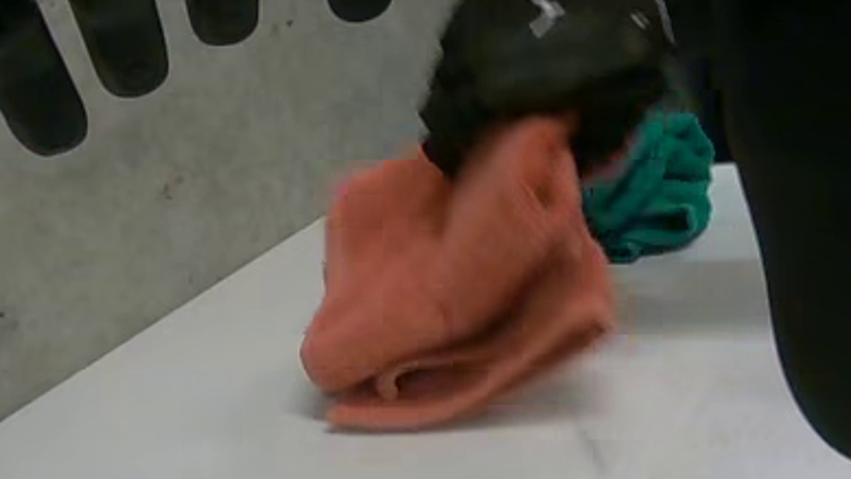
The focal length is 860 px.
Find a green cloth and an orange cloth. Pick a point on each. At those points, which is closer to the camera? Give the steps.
Green cloth: at (653, 208), depth ≈ 60.4 cm
Orange cloth: at (467, 285), depth ≈ 45.2 cm
Compare the depths: 45.2 < 60.4
Answer: orange cloth
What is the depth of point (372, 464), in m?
0.470
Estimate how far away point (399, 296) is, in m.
0.474
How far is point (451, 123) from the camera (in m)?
0.440
